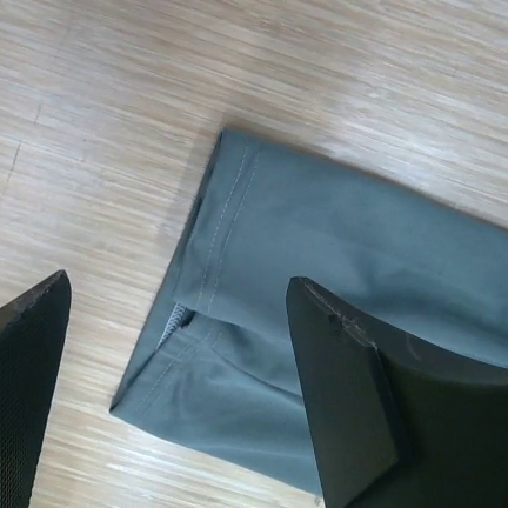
1. Is the cloth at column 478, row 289 to the gripper's left or to its right?
[a] right
[b] left
a
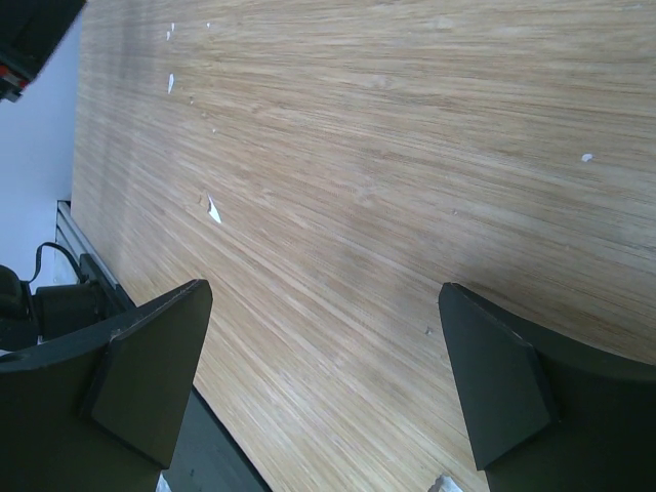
2. Is the small pale scrap at column 212, row 210 to the gripper's left or to its right?
[a] left
[b] right
a
